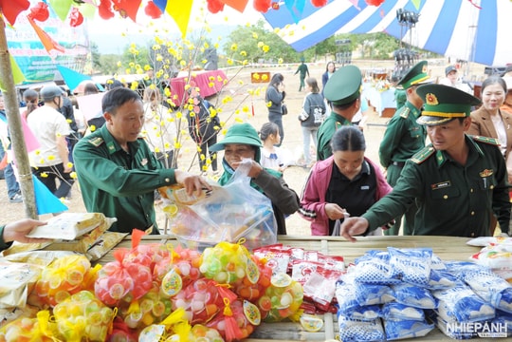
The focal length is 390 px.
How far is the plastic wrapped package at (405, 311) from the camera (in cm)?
108.7
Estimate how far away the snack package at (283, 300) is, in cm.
121.2
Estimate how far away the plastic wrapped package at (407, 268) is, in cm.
115.8
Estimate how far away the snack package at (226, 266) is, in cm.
116.7
